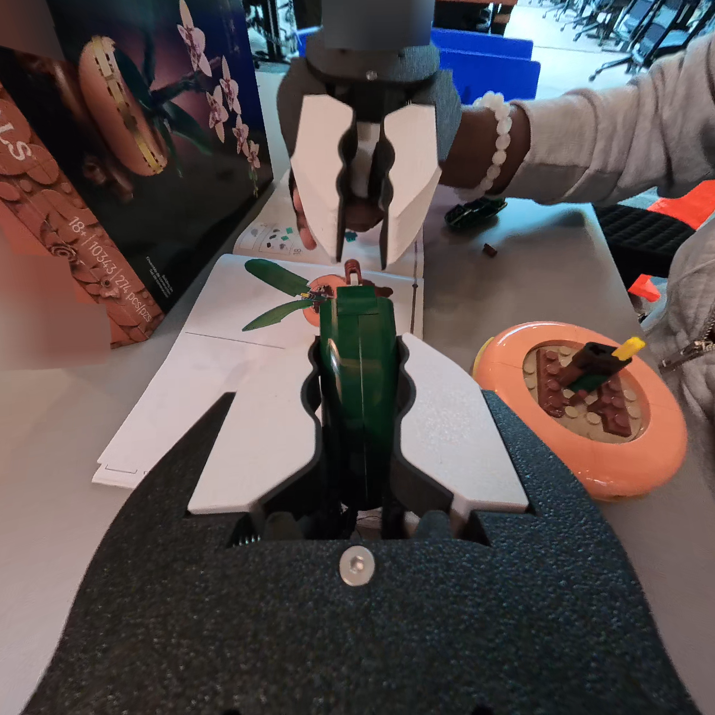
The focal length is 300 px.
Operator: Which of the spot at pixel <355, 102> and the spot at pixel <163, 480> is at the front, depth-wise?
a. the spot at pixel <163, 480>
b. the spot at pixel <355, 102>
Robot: a
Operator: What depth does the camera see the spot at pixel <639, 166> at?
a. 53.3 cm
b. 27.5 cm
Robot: b
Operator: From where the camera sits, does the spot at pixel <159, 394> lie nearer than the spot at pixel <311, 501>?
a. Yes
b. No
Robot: b
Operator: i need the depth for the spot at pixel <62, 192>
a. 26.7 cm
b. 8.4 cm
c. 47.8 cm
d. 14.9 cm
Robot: d
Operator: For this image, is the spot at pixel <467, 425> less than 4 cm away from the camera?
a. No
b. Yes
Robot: a
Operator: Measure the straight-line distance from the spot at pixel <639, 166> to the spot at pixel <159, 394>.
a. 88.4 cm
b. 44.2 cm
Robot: b
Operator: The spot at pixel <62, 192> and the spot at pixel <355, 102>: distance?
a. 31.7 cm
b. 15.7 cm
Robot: b
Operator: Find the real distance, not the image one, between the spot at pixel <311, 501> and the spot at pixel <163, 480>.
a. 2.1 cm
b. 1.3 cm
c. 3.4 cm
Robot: c
